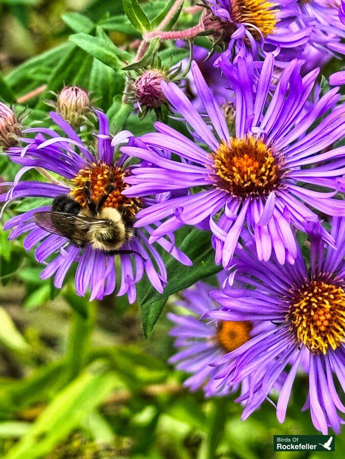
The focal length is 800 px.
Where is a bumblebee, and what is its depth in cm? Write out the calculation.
Position in the image: (88, 222)
Endpoints: (37, 212), (135, 232)
Size in pixels = sqrt((135 - 37)^2 + (232 - 212)^2) = 100 px
Actual size ≈ 1.3 cm
Distance = focal length * actual size / size in pixels = 800 * 1.3 / 100 = 10.4 cm
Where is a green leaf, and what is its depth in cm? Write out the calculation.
Position in the image: (179, 276)
Endpoints: (142, 325), (210, 235)
Size in pixels = sqrt((210 - 142)^2 + (325 - 235)^2) = 113 px
Actual size ≈ 1.5 cm
Distance = focal length * actual size / size in pixels = 800 * 1.5 / 113 = 10.6 cm
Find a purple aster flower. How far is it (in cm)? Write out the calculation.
Position in the image: (206, 340)
Endpoints: (197, 282), (216, 395)
Size in pixels = sqrt((216 - 197)^2 + (395 - 282)^2) = 115 px
Actual size ≈ 2.2 cm
Distance = focal length * actual size / size in pixels = 800 * 2.2 / 115 = 15.3 cm
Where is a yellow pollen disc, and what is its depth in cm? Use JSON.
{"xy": [101, 186], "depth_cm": 11.0}
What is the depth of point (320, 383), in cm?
10.7
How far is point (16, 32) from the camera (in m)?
0.218
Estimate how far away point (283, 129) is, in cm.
10.7
